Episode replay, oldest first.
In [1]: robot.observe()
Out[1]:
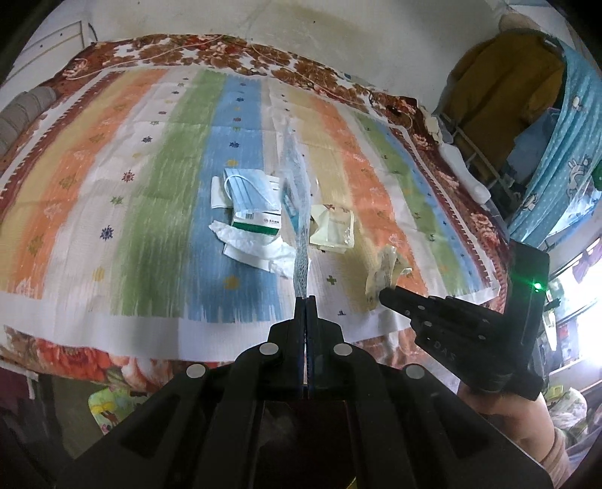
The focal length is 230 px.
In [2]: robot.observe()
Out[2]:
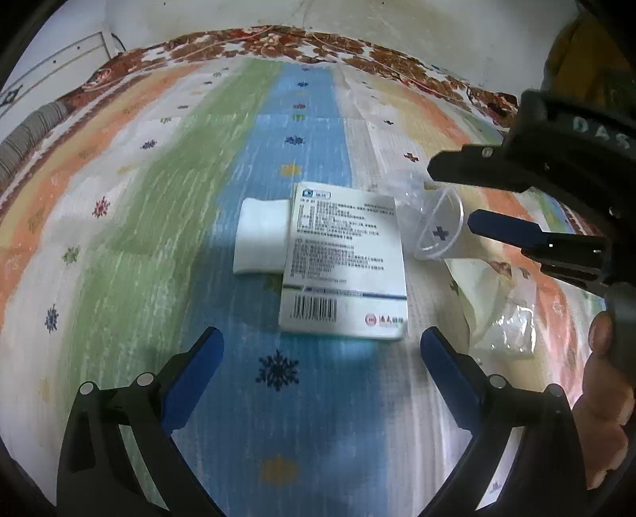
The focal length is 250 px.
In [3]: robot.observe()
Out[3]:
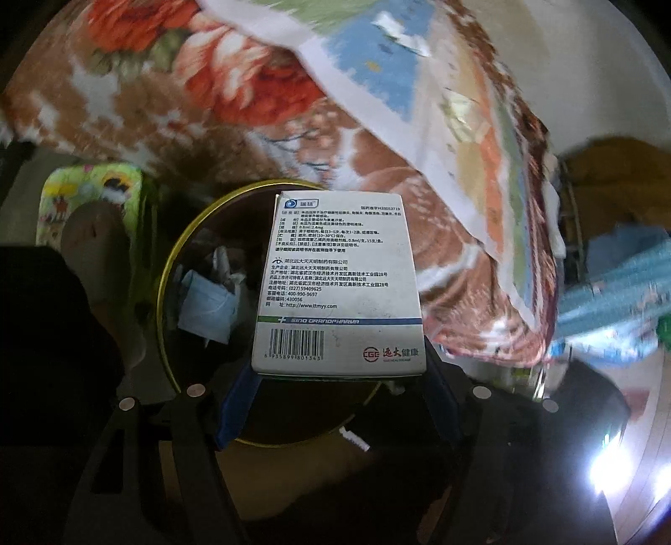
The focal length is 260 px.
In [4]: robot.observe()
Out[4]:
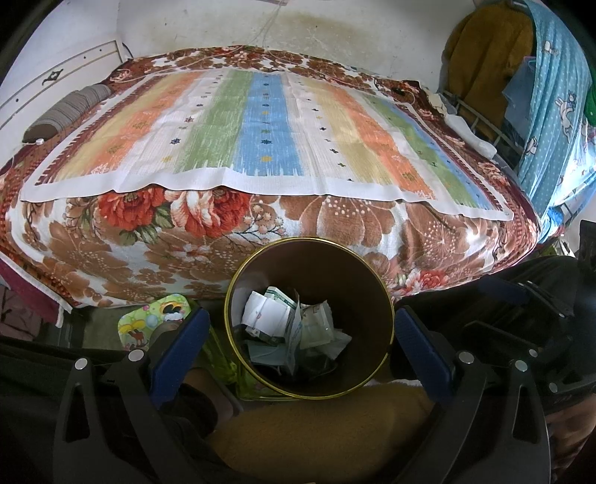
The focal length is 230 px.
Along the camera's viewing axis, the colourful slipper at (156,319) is 46 centimeters out.
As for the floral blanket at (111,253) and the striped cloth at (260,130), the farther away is the striped cloth.
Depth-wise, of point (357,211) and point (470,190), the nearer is point (357,211).
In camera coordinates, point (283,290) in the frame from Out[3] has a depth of 11 centimeters.
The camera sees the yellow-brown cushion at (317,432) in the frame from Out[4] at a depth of 22 centimeters.
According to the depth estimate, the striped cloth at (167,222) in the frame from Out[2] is 16 centimeters from the camera.
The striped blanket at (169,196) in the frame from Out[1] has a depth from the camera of 30 centimeters.
